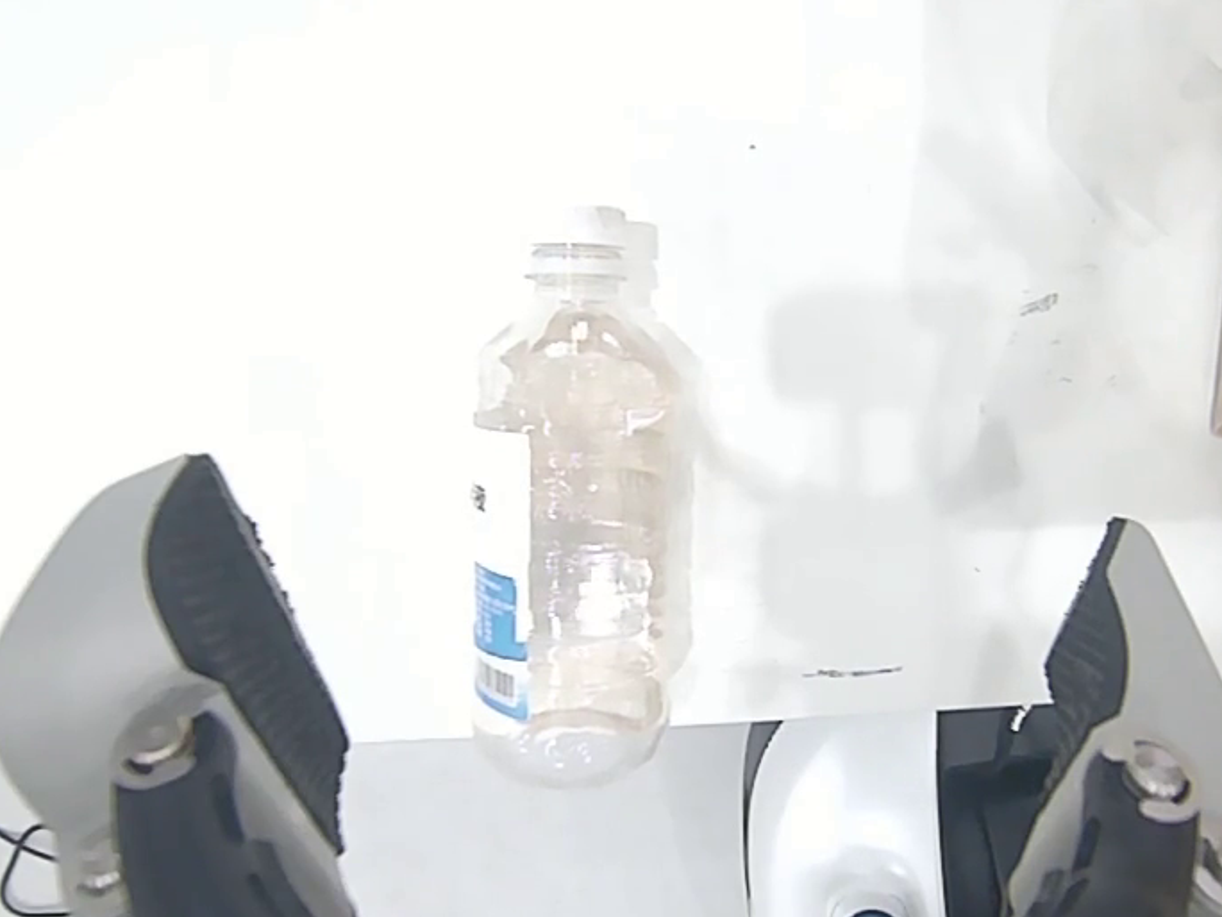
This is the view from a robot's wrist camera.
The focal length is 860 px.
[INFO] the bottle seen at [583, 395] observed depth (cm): 30
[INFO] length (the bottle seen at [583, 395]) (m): 0.19
